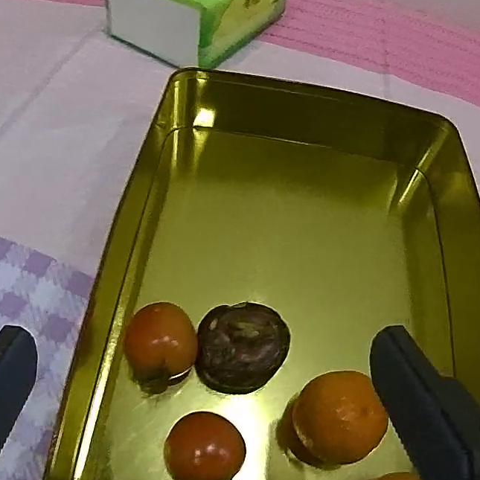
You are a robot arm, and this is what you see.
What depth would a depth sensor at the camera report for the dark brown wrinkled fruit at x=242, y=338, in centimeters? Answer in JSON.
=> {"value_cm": 18.3}
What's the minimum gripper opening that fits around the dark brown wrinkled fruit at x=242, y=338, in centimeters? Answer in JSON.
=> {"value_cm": 3.7}
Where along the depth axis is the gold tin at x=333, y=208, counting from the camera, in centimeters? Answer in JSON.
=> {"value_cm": 25.7}
